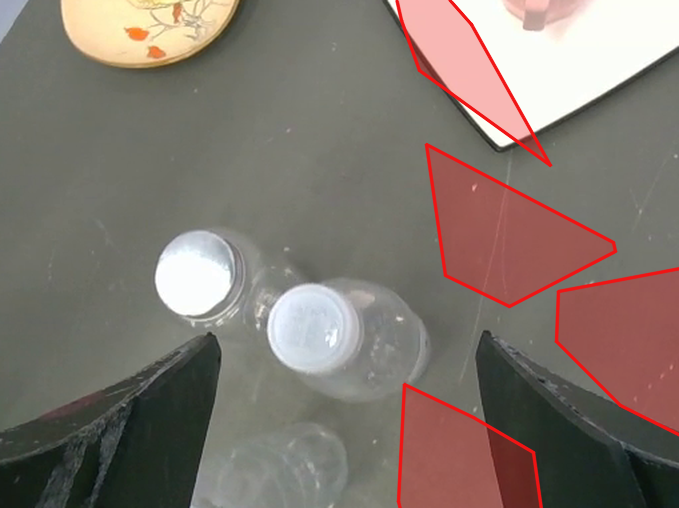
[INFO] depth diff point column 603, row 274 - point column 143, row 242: -0.101 metres.
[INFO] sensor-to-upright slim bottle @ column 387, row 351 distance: 0.244 metres.
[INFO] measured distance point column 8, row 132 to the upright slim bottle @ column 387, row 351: 0.494 metres.
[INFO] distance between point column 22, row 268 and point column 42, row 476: 0.509 metres.
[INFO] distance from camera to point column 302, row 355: 0.184 metres.
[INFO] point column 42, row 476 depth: 0.066 metres.
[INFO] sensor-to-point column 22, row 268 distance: 0.502 metres.
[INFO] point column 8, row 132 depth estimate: 0.542 metres.
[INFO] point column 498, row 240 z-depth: 0.398 metres.
